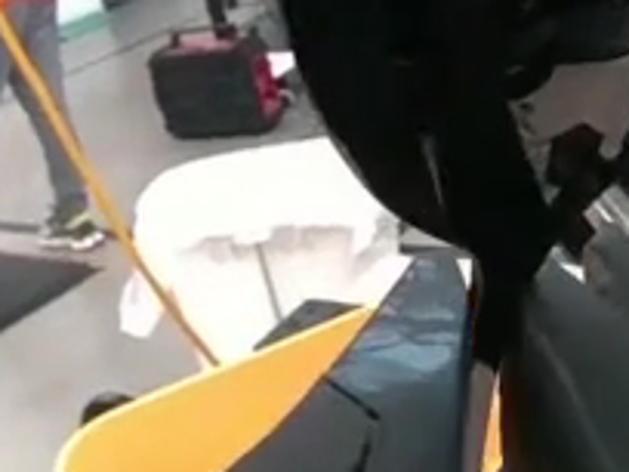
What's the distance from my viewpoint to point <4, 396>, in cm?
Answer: Roughly 262.4 cm.
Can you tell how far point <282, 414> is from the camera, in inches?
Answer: The camera is 19.6 in from point <282, 414>.
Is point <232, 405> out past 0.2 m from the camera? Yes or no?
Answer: yes
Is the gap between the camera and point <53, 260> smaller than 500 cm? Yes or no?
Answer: yes
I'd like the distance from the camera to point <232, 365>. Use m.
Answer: Its depth is about 0.484 m.
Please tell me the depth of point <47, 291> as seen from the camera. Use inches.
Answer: It's 124.5 in away.
